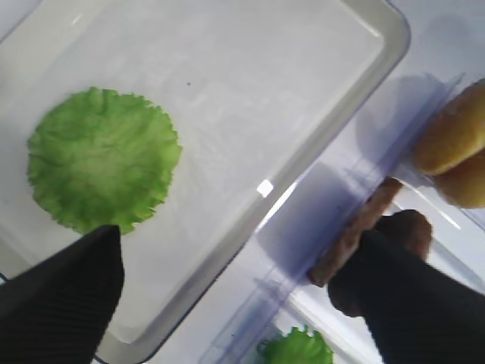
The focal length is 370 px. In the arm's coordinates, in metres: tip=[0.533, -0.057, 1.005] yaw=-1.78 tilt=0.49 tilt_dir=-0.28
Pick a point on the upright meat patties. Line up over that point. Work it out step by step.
Upright meat patties: at (354, 227)
Where the gripper would land: (232, 225)
Error right in the picture ≈ 0.075 m
Error up in the picture ≈ 0.003 m
Picture right, in the arm's axes = (cos(yaw), sin(yaw)) = (cos(-1.78), sin(-1.78)) = (-0.208, -0.978)
Picture up, in the arm's axes = (-sin(yaw), cos(yaw)) = (0.978, -0.208)
Move = error right × picture right + error up × picture up = 0.075 × (-0.208, -0.978) + 0.003 × (0.978, -0.208) = (-0.013, -0.074) m
New position = tip + move = (0.533, -0.057) + (-0.013, -0.074) = (0.520, -0.131) m
Distance to move = √((-0.013)² + (-0.074)²) = 0.075 m
Lined up already (within 0.02 m)? 0.075 ≥ 0.02, so no
